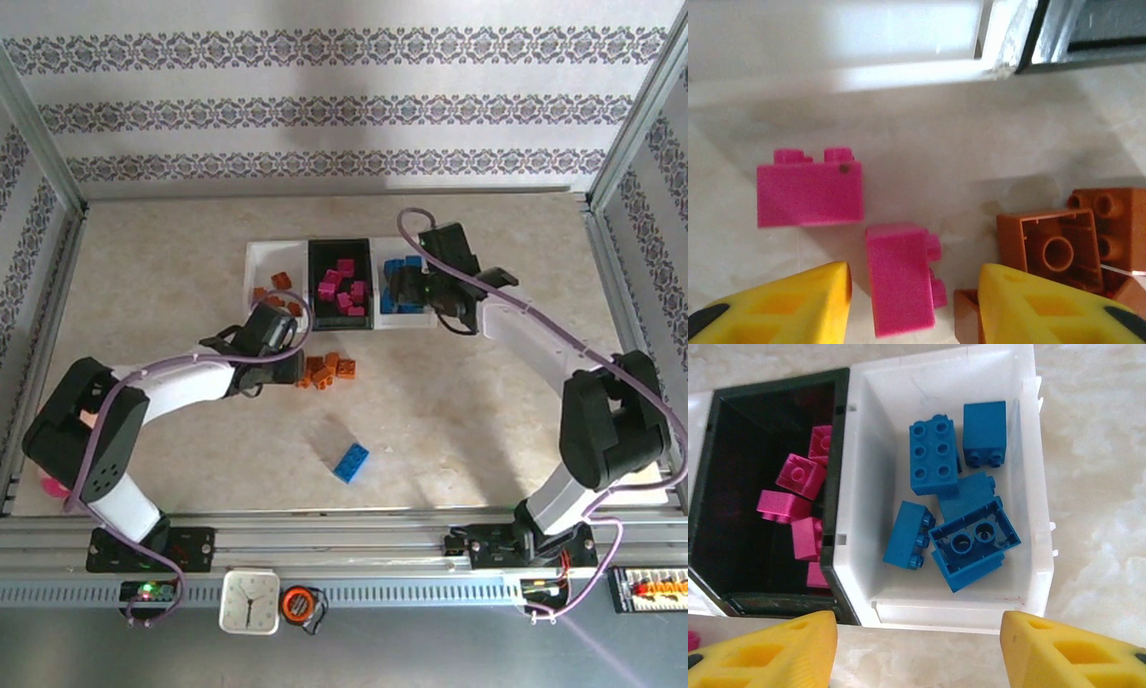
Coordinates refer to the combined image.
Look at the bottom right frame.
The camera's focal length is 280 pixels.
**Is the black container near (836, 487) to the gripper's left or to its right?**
That's left.

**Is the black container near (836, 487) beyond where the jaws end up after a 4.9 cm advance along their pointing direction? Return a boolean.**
true

